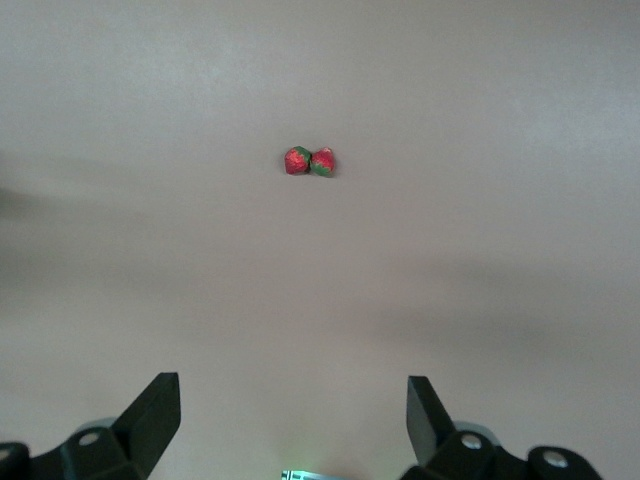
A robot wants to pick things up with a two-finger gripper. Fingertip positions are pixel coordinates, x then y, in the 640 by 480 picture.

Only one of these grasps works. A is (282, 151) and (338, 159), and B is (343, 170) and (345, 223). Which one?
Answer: A

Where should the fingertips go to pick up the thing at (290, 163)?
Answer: [[308, 180], [310, 139]]

